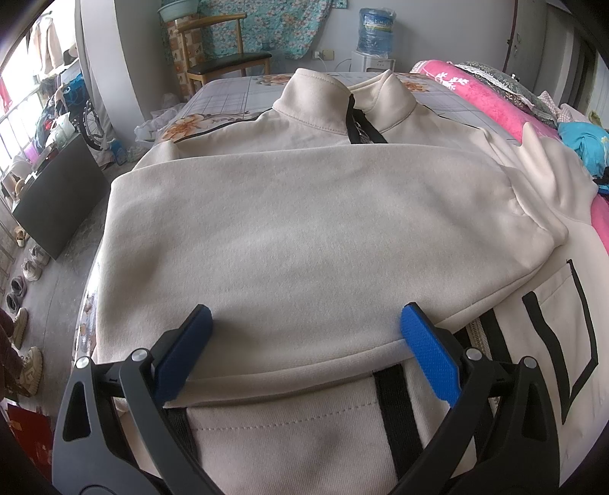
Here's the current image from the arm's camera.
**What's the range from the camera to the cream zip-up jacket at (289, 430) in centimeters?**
7.9 cm

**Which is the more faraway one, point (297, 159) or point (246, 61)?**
Point (246, 61)

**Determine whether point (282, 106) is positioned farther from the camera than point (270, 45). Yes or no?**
No

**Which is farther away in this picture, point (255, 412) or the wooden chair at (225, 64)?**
The wooden chair at (225, 64)

